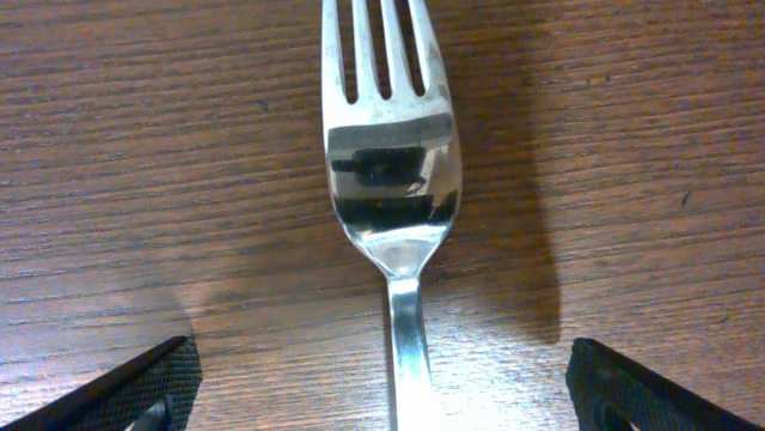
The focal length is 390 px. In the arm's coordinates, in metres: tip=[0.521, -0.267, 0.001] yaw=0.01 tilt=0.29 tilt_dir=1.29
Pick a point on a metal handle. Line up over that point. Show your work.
Metal handle: at (415, 412)
Going straight down, the gripper lands at: (376, 345)
Error right in the image ≈ 0.010 m
Error up in the image ≈ -0.017 m
Image right, in the arm's axes = (cos(yaw), sin(yaw)) = (cos(0.01), sin(0.01)) = (1.000, 0.010)
Image up, in the arm's axes = (-sin(yaw), cos(yaw)) = (-0.010, 1.000)
Move = error right × image right + error up × image up = 0.010 × (1.000, 0.010) + (-0.017) × (-0.010, 1.000) = (0.010, -0.017) m
Goal = tip + move = (0.521, -0.267) + (0.010, -0.017) = (0.531, -0.284) m
Length of the move = √(0.010² + (-0.017)²) = 0.01972 m
Lined up before the move (within 0.02 m)? 0.01972 < 0.02, so yes
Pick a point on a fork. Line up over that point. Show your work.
Fork: at (391, 141)
Going straight down, the gripper lands at: (376, 345)
Error right in the image ≈ 0.002 m
Error up in the image ≈ 0.051 m
Image right, in the arm's axes = (cos(yaw), sin(yaw)) = (cos(0.01), sin(0.01)) = (1.000, 0.010)
Image up, in the arm's axes = (-sin(yaw), cos(yaw)) = (-0.010, 1.000)
Move = error right × image right + error up × image up = 0.002 × (1.000, 0.010) + 0.051 × (-0.010, 1.000) = (0.001, 0.051) m
Goal = tip + move = (0.521, -0.267) + (0.001, 0.051) = (0.522, -0.216) m
Length of the move = √(0.001² + 0.051²) = 0.051 m
Lined up before the move (within 0.02 m)? 0.051 ≥ 0.02, so no
